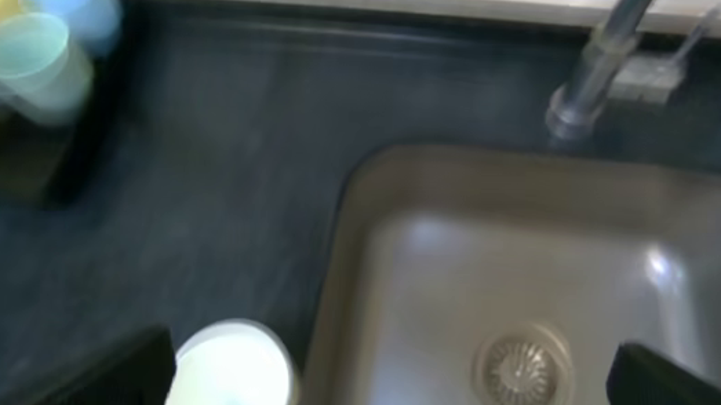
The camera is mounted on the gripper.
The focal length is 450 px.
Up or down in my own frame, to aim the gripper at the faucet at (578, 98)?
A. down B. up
A
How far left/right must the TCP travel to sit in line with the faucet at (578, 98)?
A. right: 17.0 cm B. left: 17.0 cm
A
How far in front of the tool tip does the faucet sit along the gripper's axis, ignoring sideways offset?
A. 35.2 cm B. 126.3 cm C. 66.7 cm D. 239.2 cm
A
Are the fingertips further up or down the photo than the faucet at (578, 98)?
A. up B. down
B
